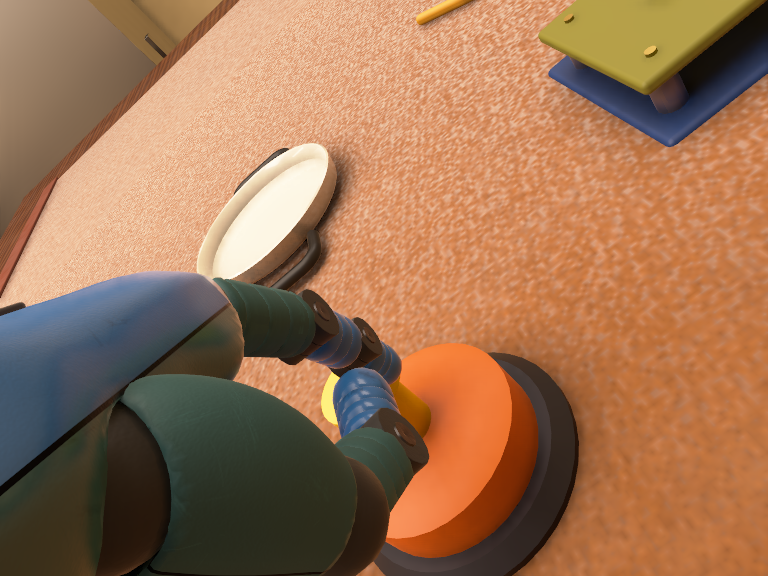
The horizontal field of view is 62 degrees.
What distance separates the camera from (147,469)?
7.9cm

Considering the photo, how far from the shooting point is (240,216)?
23.91 inches

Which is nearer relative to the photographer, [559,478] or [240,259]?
[559,478]

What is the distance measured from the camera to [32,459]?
0.06 metres

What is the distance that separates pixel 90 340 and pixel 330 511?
0.146 feet

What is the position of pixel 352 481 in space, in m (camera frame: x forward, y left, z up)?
(0.109, 0.005, -0.033)

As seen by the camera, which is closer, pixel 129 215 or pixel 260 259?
pixel 260 259

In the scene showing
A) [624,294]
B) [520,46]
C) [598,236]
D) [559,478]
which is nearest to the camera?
[559,478]

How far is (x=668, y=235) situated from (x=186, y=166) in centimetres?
72.9

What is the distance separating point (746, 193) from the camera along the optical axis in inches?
10.53

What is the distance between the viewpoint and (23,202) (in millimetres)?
1844

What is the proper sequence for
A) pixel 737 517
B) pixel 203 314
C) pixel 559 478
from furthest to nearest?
1. pixel 559 478
2. pixel 737 517
3. pixel 203 314

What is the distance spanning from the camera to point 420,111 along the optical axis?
513mm

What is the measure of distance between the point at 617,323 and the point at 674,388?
0.04 m

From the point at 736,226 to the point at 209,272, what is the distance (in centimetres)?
42.7

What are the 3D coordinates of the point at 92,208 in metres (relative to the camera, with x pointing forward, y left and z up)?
(1.107, 0.509, 0.139)

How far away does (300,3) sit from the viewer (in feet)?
3.40

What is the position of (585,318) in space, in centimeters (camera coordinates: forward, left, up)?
(28.2, -9.0, -1.4)

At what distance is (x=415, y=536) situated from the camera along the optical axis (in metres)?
0.23

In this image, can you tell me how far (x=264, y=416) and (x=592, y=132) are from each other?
315mm

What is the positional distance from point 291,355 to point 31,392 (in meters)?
0.10

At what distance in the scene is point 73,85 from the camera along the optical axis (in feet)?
8.16
